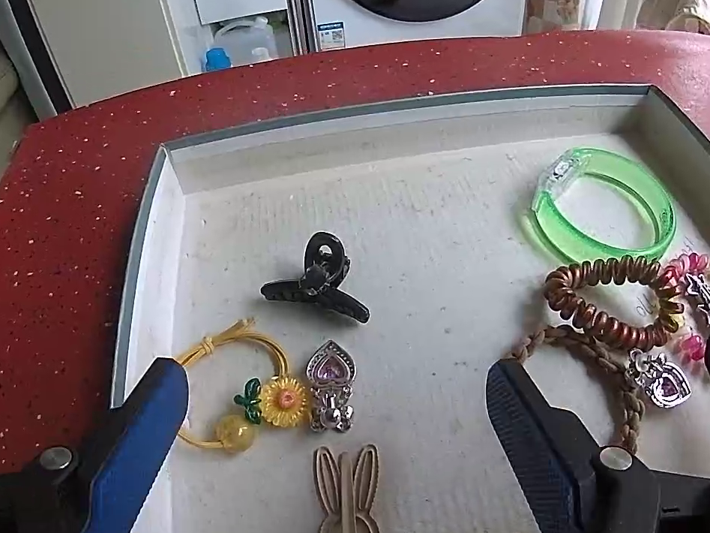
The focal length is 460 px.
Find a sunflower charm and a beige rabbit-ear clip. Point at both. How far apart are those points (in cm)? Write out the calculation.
Sunflower charm: at (284, 406), depth ≈ 15.6 cm
Beige rabbit-ear clip: at (346, 490), depth ≈ 14.0 cm
Difference across the image ≈ 3.3 cm
Depth difference = 15.6 − 14.0 = 1.6 cm
Distance = √(difference across the image² + depth difference²) = √(3.3² + 1.6²) = 3.7 cm
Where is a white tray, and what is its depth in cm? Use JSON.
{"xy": [421, 185], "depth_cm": 23.1}
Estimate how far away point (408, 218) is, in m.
0.217
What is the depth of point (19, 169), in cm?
29.3
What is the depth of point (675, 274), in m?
0.169
